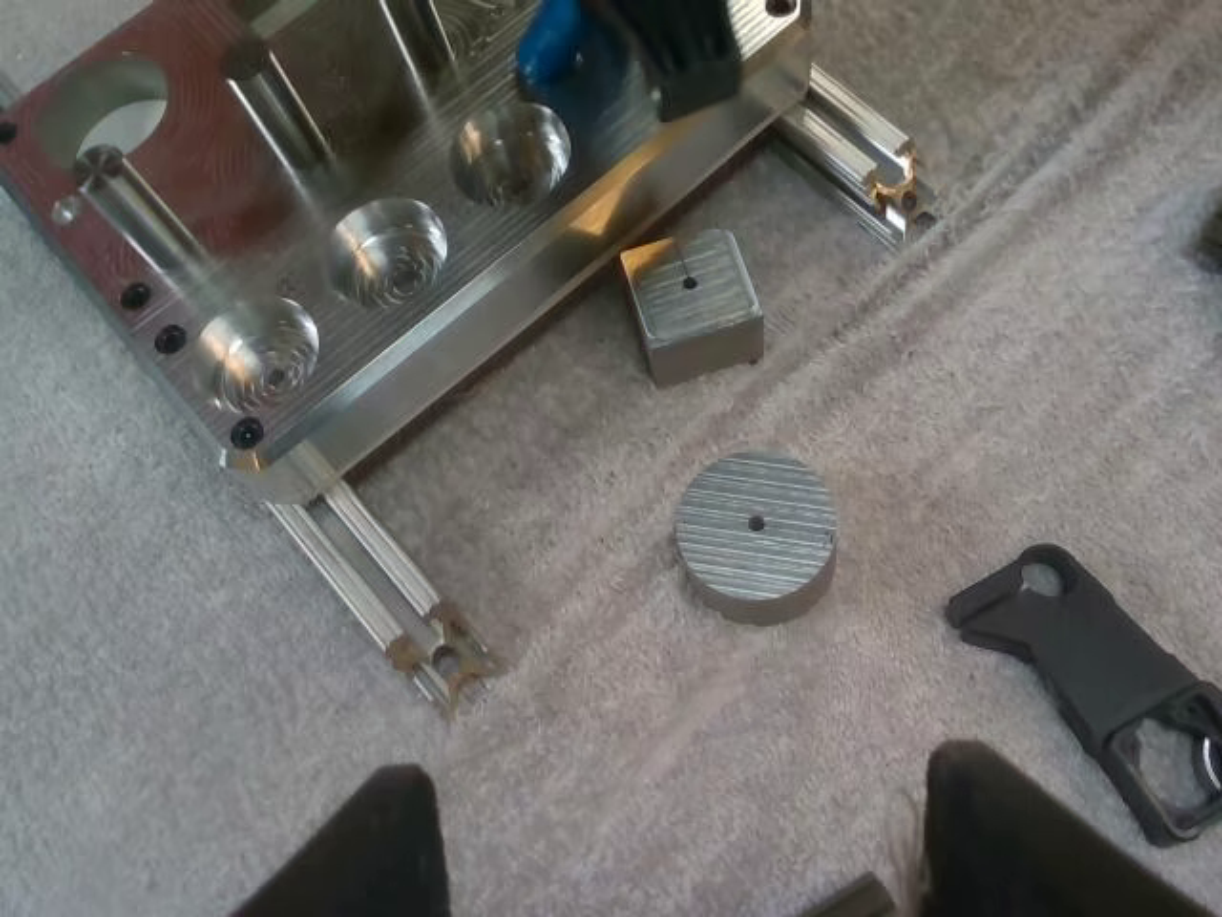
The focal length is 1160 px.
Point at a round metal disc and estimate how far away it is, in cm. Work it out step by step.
Position in the image: (758, 533)
Endpoints: (757, 453), (757, 623)
Size in the image = 623 − 453 = 170 px
Physical size ≈ 5.3 cm
Distance from the camera = focal length × physical size / size in the image = 1160 × 5.3 / 170 = 36.2 cm
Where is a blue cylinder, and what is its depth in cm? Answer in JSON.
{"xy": [558, 42], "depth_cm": 38.2}
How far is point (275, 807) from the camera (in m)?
0.37
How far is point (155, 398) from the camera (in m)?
0.44
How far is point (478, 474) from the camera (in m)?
0.41
